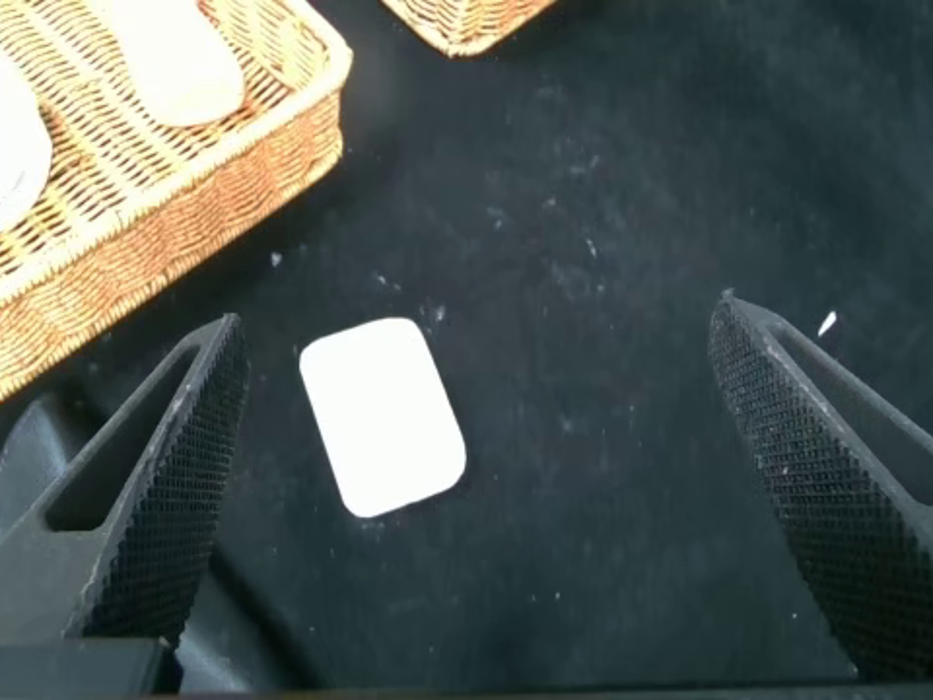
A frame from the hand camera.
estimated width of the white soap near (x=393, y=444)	59 millimetres
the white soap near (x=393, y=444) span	86 millimetres
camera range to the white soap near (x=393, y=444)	282 millimetres
